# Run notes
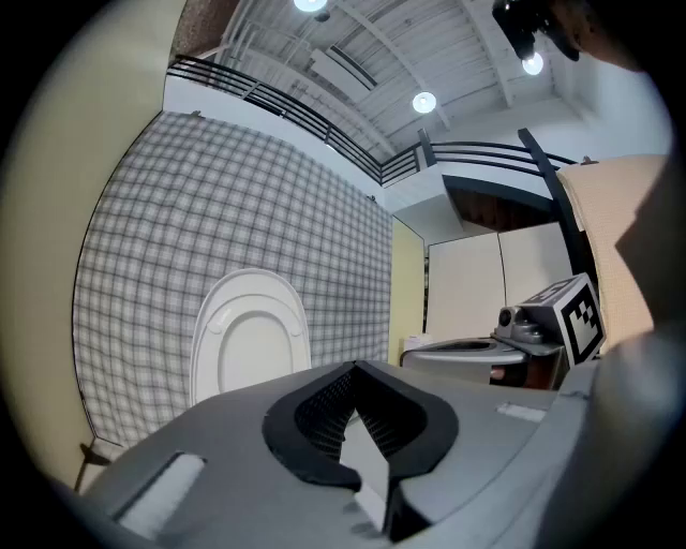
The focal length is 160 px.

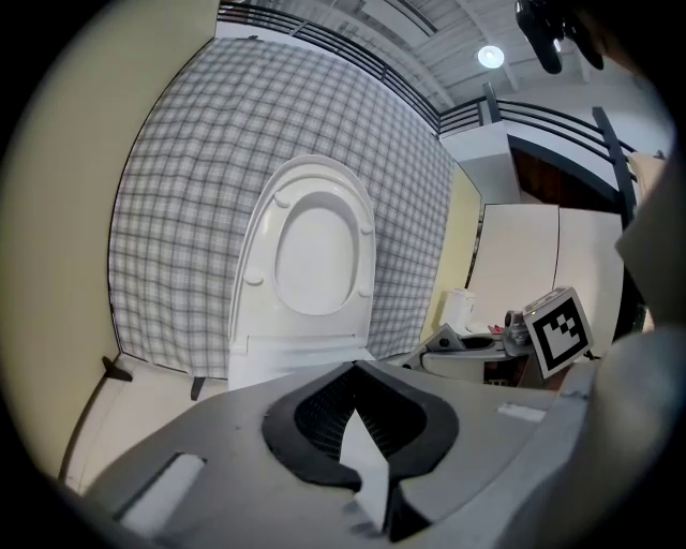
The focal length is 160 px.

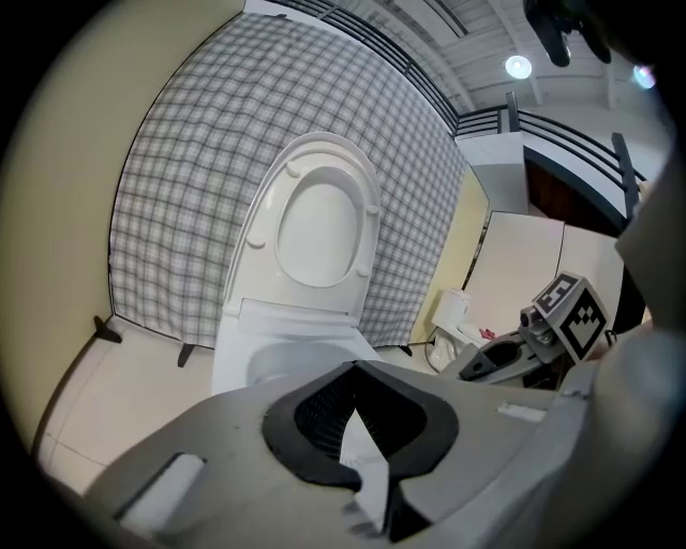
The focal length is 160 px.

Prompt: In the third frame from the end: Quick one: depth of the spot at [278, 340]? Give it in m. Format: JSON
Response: {"value_m": 0.496}

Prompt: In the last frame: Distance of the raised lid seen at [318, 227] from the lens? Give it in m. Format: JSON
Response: {"value_m": 0.443}

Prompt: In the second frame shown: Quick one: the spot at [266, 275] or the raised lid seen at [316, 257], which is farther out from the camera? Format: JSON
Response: {"value": "raised lid seen at [316, 257]"}

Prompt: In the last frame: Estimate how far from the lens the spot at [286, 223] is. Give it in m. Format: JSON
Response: {"value_m": 0.400}

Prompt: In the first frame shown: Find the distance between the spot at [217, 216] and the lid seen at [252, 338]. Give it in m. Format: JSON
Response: {"value_m": 0.537}

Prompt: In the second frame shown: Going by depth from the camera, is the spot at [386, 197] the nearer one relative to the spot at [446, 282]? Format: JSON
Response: {"value": true}

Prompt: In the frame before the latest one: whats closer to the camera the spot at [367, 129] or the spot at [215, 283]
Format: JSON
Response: {"value": "spot at [215, 283]"}

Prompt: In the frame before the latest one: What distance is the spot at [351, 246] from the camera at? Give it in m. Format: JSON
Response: {"value_m": 0.486}

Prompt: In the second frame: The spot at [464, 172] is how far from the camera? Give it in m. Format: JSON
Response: {"value_m": 1.175}

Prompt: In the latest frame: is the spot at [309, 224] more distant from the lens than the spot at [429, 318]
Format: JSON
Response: {"value": false}

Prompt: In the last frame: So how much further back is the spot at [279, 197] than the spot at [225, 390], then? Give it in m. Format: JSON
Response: {"value_m": 0.171}

